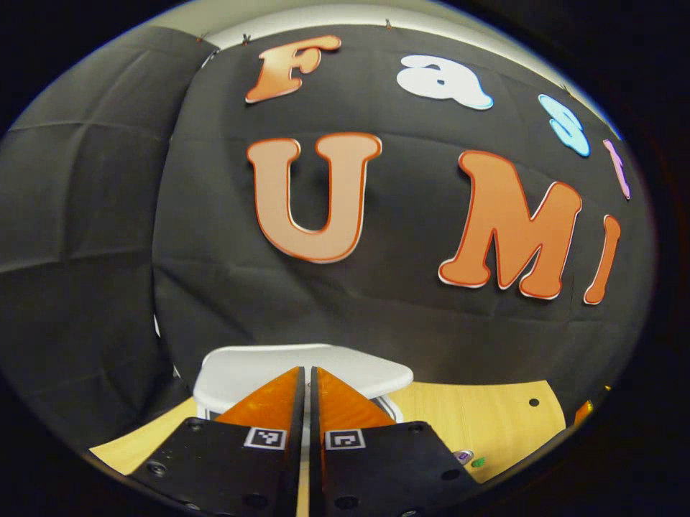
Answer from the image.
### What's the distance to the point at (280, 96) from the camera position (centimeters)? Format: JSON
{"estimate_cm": 44.7}

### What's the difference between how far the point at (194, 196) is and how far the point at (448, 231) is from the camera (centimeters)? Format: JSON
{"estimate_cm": 6.8}

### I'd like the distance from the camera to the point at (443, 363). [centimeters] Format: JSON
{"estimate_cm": 54.8}

